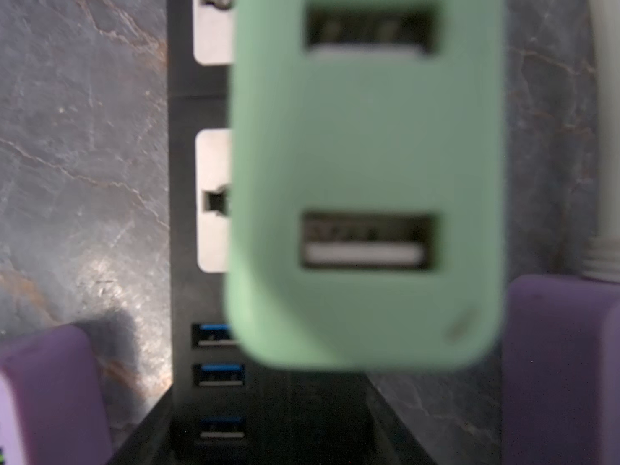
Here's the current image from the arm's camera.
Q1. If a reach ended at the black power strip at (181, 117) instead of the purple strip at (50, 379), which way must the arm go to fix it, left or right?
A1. left

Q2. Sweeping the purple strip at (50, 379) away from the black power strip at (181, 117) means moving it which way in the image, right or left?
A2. left

